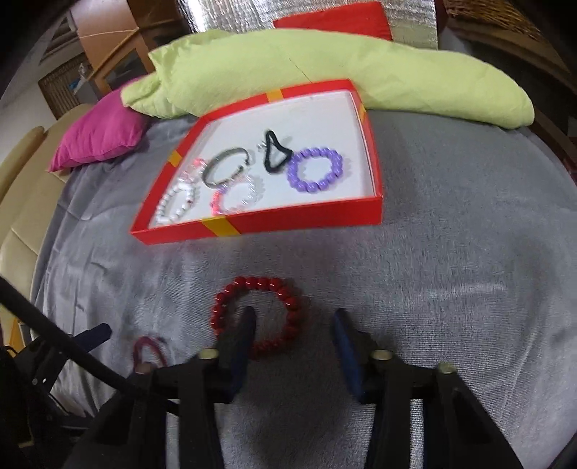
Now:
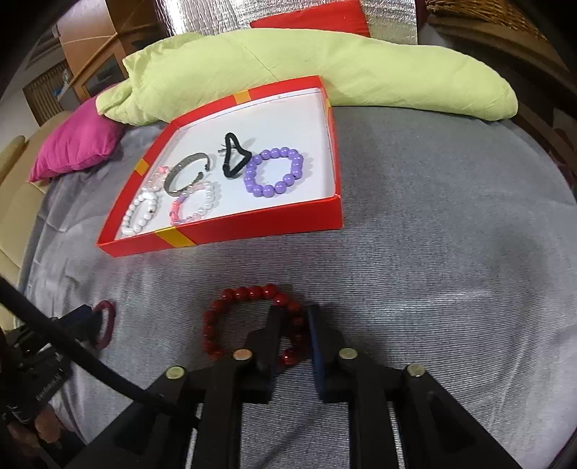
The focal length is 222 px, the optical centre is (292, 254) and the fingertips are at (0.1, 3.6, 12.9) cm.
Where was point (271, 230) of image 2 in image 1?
[316, 223]
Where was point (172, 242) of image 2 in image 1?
[216, 231]
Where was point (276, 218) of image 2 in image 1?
[322, 213]
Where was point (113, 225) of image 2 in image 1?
[146, 213]
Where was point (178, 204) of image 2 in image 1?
[219, 195]
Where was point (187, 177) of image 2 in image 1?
[226, 170]
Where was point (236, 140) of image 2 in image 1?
[275, 138]
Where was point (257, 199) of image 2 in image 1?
[301, 194]
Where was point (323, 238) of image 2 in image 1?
[363, 232]
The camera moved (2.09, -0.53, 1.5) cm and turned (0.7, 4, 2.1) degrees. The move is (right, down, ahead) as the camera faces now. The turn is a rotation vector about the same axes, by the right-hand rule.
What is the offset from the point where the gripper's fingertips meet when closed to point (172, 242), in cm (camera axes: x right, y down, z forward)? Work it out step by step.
Same point in image 1: (216, 231)
Lens distortion: too large to triangulate
Estimated depth ≈ 16.6 cm
Right of the camera ≈ -10.0 cm
Down from the camera ≈ -1.0 cm
Offset = (right, down, depth) - fingertips = (-10.0, -1.0, 16.6) - (0.1, 3.6, 12.9) = (-10.1, -4.6, 3.7) cm
Between the fingers? no
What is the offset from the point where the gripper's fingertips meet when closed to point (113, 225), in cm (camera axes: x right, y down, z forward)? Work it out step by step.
Same point in image 1: (146, 213)
Lens distortion: too large to triangulate
Estimated depth ≈ 20.8 cm
Right of the camera ≈ -22.3 cm
Down from the camera ≈ -3.6 cm
Offset = (right, down, depth) - fingertips = (-22.3, -3.6, 20.8) - (0.1, 3.6, 12.9) = (-22.4, -7.2, 7.9) cm
Between the fingers? no
